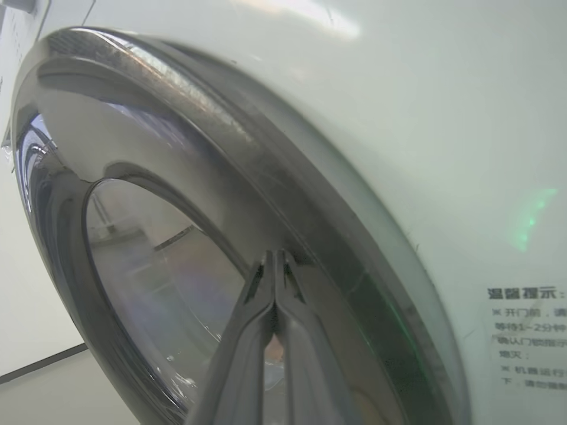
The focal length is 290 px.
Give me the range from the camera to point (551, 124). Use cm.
7.0 cm.
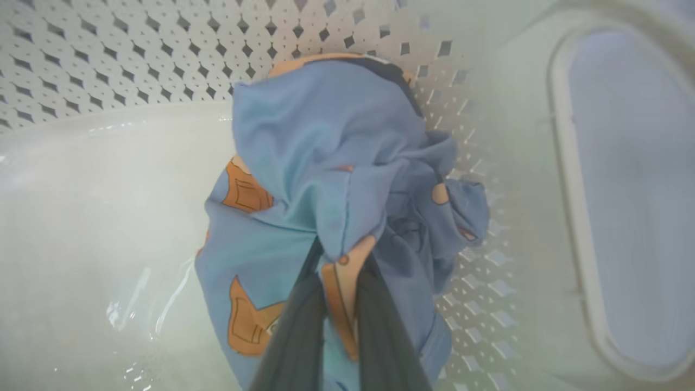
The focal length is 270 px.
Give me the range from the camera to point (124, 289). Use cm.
15.2 cm.
